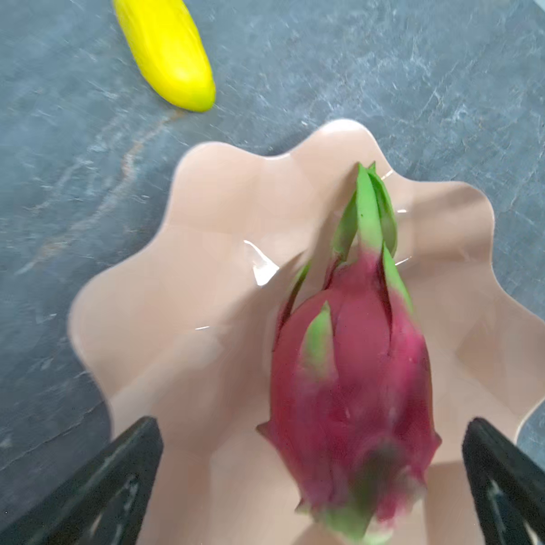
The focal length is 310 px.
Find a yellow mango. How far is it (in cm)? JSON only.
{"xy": [160, 31], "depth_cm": 22.1}
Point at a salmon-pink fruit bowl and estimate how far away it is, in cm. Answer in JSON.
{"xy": [172, 319], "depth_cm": 17.8}
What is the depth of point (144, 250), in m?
0.168
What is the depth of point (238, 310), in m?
0.208
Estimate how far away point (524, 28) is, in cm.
36.8
